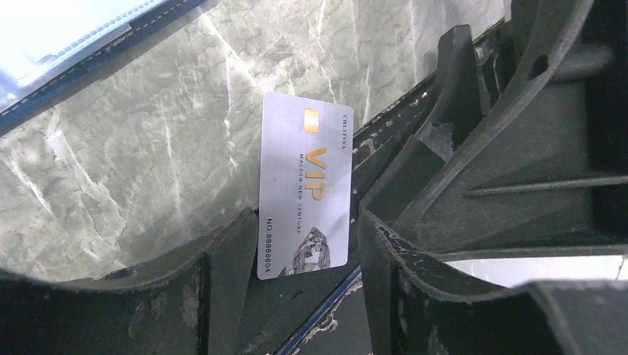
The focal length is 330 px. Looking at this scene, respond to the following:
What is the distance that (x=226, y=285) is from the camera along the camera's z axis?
0.11 m

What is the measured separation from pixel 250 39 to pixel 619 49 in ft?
0.42

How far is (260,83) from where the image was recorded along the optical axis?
148 millimetres

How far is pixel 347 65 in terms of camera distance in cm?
17.7

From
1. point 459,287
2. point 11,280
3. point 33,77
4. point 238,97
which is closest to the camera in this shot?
point 11,280

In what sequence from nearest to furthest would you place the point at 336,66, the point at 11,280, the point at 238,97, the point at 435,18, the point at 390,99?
the point at 11,280 → the point at 238,97 → the point at 336,66 → the point at 390,99 → the point at 435,18

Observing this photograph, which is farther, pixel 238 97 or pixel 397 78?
pixel 397 78

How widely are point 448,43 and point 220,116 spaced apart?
0.435 ft

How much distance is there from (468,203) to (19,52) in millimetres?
144

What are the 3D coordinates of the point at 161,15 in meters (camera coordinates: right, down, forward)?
(-0.053, -0.056, 0.116)

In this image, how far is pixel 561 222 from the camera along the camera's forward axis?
0.12m

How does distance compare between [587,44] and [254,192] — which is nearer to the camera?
[587,44]

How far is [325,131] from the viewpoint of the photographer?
0.561ft

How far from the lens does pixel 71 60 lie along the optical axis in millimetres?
99

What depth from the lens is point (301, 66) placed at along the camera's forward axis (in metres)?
0.16

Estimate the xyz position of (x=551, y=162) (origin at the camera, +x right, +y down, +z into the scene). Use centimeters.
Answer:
(8.3, -0.5, 11.5)

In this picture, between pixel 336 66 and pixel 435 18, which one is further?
pixel 435 18

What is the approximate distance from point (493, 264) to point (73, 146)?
308 mm

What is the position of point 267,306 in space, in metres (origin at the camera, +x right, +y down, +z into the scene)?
(-0.022, 0.061, 0.157)

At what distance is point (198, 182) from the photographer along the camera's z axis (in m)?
0.14

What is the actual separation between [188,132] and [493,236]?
0.395 ft

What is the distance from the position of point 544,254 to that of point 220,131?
128 millimetres

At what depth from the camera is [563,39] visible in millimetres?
100
